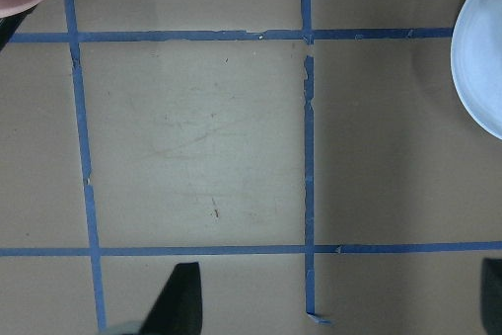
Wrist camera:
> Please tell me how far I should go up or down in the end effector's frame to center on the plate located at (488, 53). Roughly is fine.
77 mm up
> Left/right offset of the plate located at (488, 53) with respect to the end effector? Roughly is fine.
178 mm to the right
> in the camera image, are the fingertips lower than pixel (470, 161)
yes
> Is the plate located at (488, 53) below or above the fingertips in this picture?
above
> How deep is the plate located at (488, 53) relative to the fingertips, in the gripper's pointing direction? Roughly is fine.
approximately 324 mm
